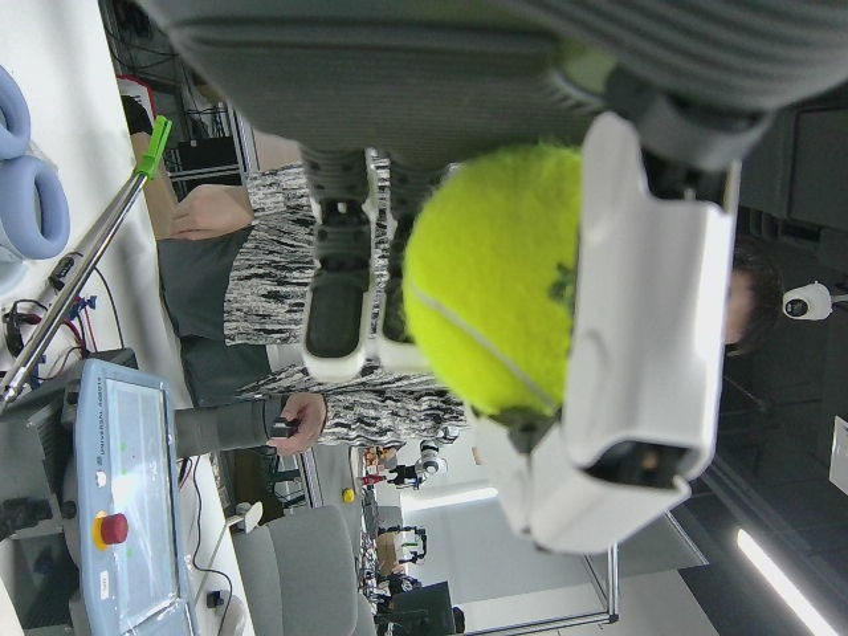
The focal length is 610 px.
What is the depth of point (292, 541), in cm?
209.9
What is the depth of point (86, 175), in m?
0.89
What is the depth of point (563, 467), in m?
0.08
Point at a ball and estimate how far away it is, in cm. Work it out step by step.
Position in the image: (490, 261)
Endpoints: (481, 410), (497, 151)
Size in the image = sqrt((497 - 481)^2 + (410 - 151)^2) = 259 px
Actual size ≈ 4.6 cm
Depth = focal length * actual size / size in the image = 610 * 4.6 / 259 = 10.8 cm
